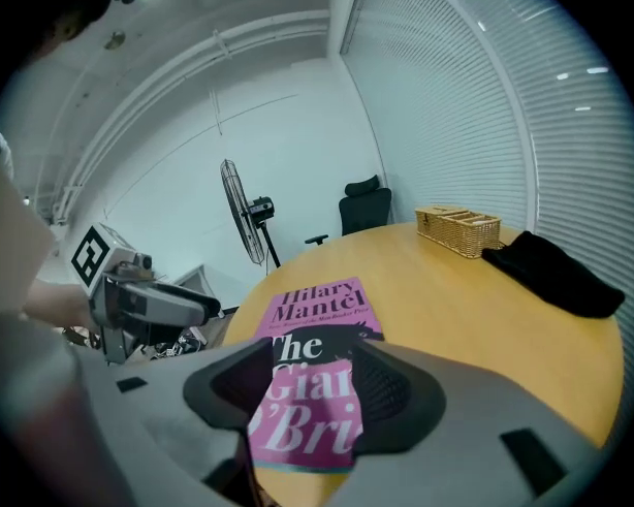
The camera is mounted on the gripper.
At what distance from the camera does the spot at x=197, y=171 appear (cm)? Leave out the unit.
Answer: 129.4
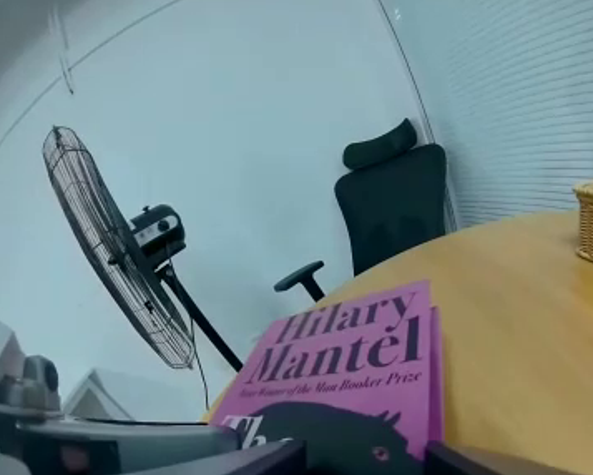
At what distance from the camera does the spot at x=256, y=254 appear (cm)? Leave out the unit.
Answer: 123.3
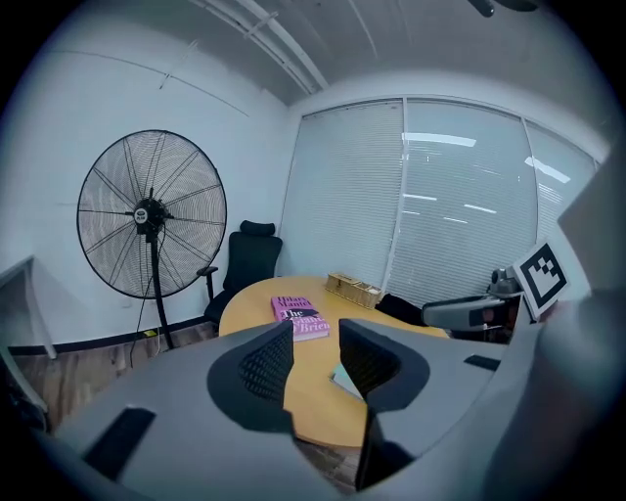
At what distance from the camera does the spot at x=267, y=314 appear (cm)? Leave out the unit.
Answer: 50.5
